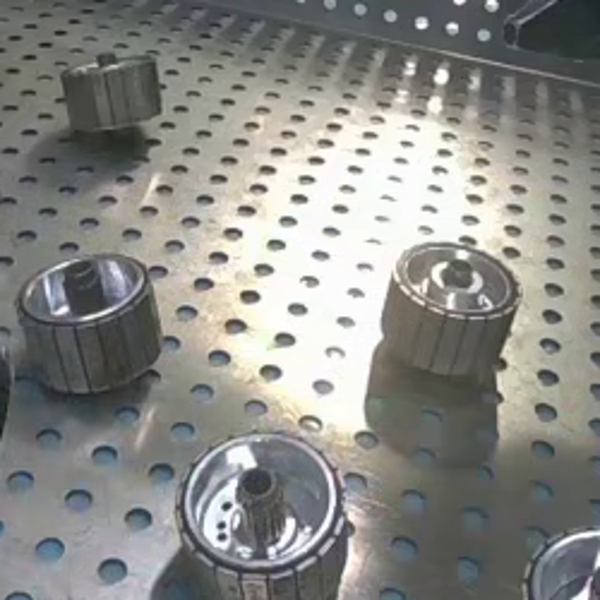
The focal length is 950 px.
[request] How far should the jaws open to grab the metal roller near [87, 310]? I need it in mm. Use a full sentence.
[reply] The span of the metal roller near [87, 310] from edge to edge is 34mm.
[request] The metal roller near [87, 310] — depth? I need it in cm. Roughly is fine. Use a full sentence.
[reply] The distance from the camera to the metal roller near [87, 310] is 25cm.
